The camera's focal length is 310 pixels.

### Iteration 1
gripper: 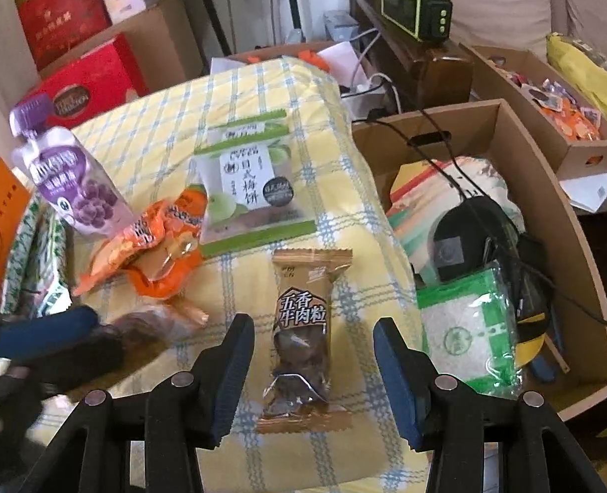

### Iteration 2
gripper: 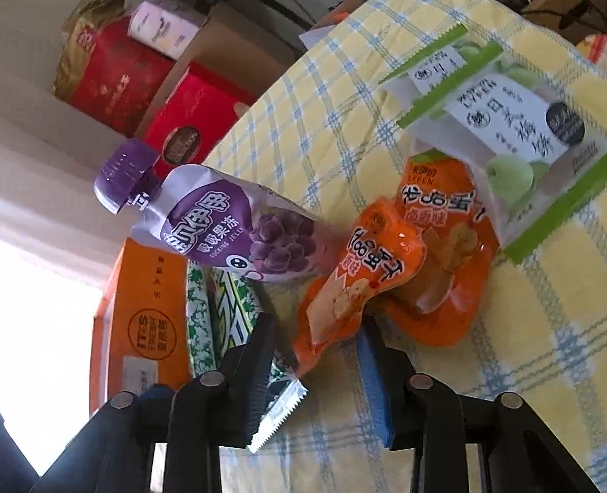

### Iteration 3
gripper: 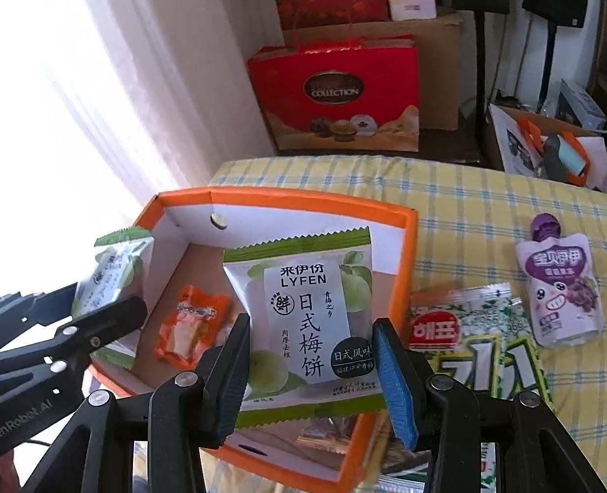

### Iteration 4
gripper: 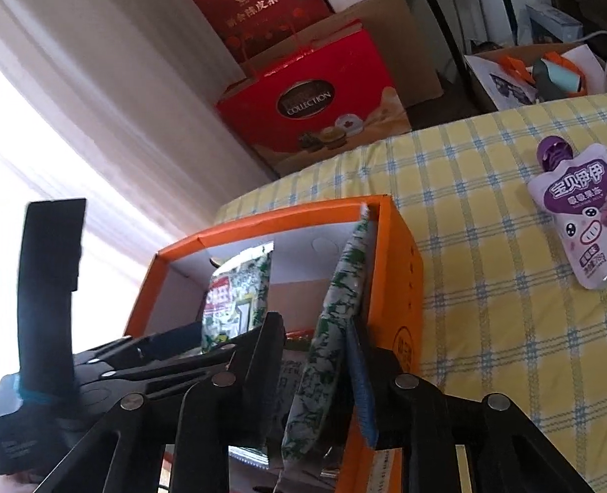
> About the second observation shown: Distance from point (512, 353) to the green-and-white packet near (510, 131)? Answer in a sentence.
The Euclidean distance from the green-and-white packet near (510, 131) to point (512, 353) measures 7.9 cm.
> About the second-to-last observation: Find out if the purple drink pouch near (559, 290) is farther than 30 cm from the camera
No
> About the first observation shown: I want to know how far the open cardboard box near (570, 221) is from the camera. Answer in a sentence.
Looking through the camera, the open cardboard box near (570, 221) is about 23.2 cm away.
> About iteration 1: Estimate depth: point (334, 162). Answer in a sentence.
Point (334, 162) has a depth from the camera of 20.0 cm.
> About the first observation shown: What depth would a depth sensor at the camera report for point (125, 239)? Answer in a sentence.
The camera sees point (125, 239) at a depth of 16.2 cm.
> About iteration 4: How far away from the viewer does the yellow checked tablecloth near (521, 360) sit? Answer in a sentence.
Judging by eye, the yellow checked tablecloth near (521, 360) is 13.6 cm from the camera.
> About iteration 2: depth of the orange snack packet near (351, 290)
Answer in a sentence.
Measured from the camera, the orange snack packet near (351, 290) is 11.7 cm away.
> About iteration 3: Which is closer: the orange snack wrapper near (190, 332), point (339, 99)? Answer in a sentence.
Of the two, the orange snack wrapper near (190, 332) and point (339, 99), the one nearest the camera is the orange snack wrapper near (190, 332).
